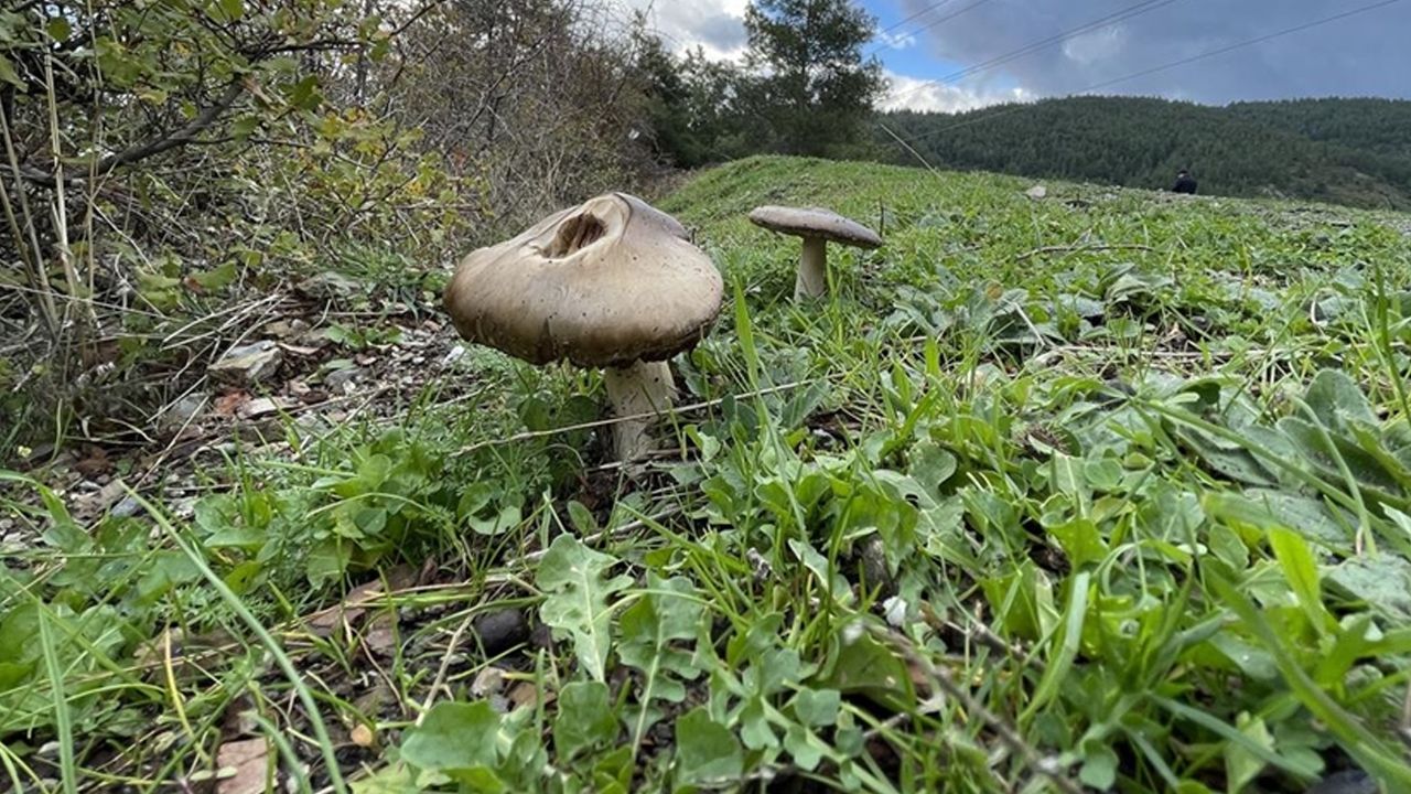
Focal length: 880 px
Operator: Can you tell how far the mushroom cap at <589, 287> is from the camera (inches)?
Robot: around 12.6 inches
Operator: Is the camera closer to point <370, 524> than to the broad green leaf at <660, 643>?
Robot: no
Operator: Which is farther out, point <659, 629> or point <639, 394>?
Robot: point <639, 394>
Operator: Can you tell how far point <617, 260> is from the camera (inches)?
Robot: around 13.1 inches
